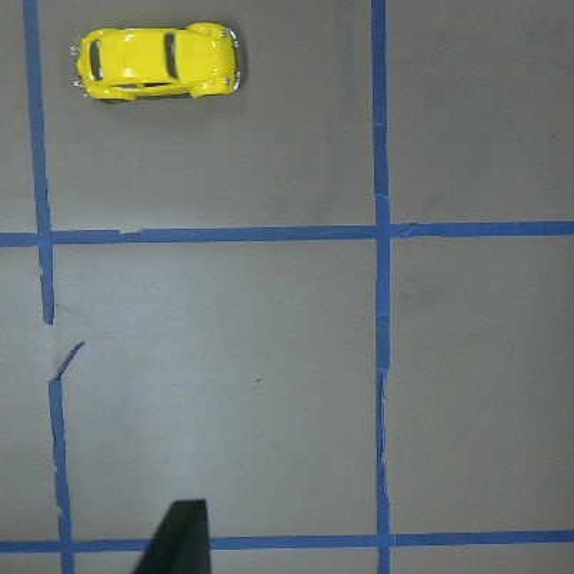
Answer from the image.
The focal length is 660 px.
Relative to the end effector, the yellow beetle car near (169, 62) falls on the left.
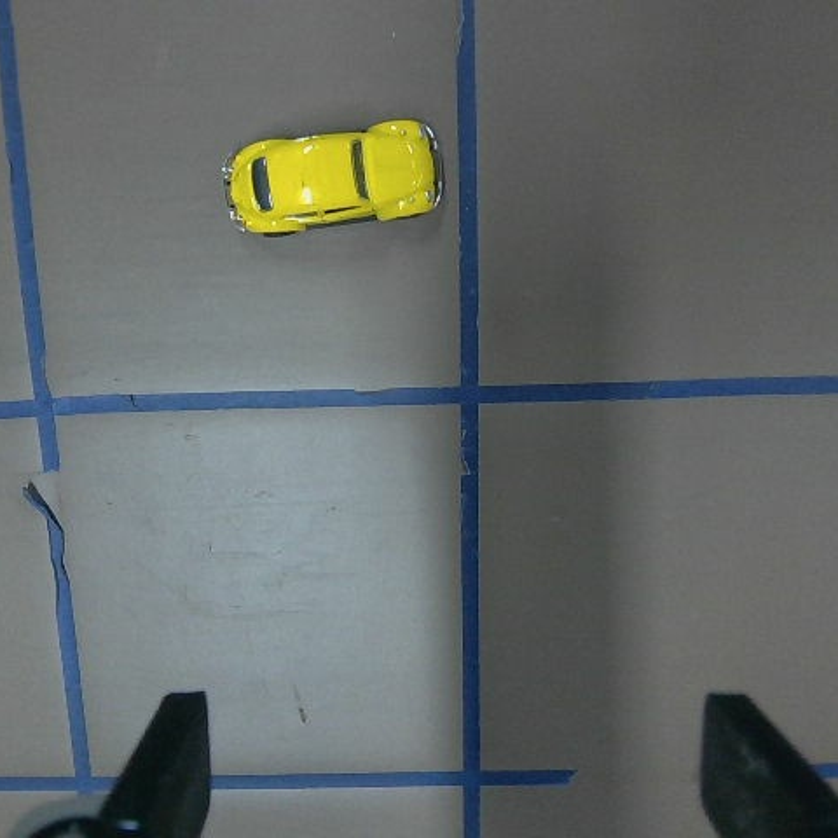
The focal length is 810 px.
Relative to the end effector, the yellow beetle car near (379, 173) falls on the left.
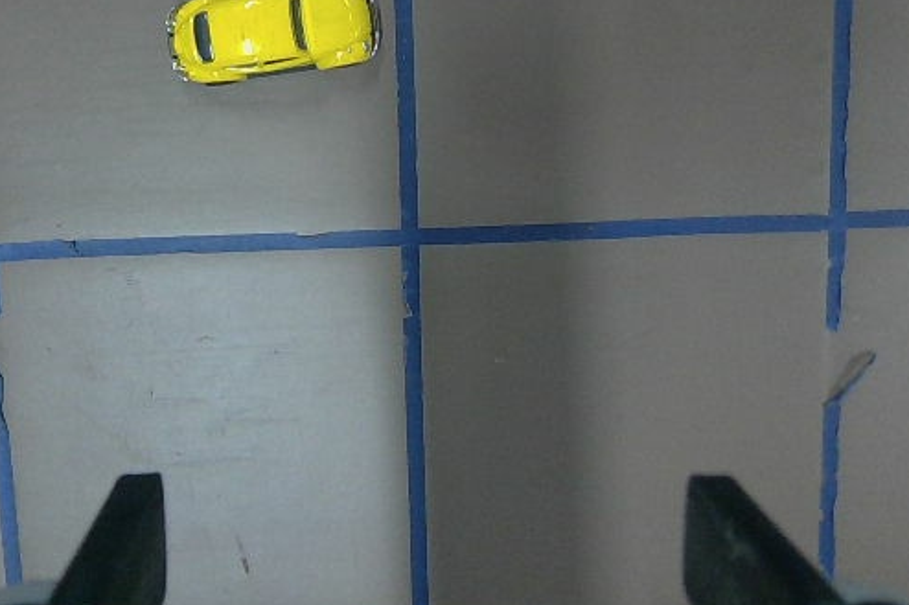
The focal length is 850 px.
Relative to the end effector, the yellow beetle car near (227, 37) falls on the left.
